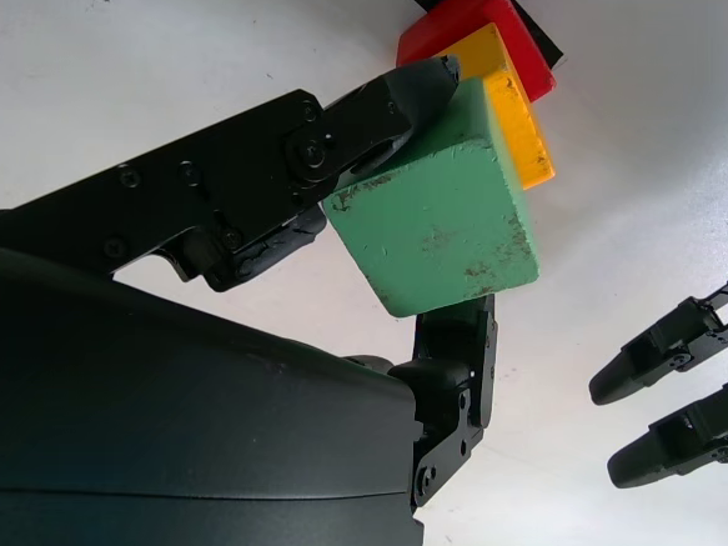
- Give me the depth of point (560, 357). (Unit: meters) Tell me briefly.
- Close to 0.361 metres.
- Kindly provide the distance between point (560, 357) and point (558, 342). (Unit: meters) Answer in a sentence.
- It comes to 0.017 metres.
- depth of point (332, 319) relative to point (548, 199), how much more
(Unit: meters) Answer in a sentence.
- Point (332, 319) sits 0.077 metres further back.
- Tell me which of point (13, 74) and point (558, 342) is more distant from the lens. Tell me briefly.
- Point (558, 342).
